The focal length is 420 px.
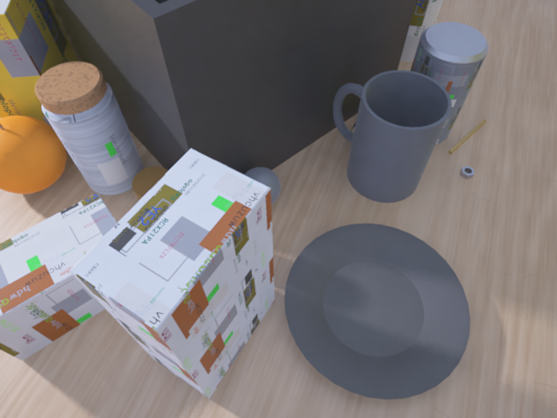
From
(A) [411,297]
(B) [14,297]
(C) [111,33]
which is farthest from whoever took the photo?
(A) [411,297]

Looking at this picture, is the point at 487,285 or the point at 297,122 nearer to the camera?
the point at 487,285

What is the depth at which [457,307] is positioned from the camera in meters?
0.366

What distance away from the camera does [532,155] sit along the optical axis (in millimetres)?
485

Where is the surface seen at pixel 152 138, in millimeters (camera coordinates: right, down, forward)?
(-134, -74, 442)

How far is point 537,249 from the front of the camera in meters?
0.415

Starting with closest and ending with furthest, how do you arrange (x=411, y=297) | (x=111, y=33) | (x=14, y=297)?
(x=14, y=297) < (x=111, y=33) < (x=411, y=297)

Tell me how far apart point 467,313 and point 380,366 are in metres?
0.091

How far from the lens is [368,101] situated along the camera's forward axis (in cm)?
41.7

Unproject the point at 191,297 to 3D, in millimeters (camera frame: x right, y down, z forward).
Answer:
(-45, 46, 215)

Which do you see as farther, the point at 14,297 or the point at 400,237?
the point at 400,237

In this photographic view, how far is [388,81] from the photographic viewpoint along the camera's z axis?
0.410 m

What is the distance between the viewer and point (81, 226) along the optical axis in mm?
347

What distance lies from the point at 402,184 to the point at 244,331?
0.215 m

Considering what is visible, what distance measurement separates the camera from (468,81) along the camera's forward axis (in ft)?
1.370

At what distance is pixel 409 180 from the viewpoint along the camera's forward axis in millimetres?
421

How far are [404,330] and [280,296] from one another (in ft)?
0.377

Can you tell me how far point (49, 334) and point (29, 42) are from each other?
0.902 feet

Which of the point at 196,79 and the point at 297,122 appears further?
the point at 297,122

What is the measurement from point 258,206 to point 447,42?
29.2 centimetres

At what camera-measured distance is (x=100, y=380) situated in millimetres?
347

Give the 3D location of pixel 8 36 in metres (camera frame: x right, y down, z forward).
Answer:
(-0.245, -0.156, 0.376)

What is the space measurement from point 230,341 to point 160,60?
212 mm
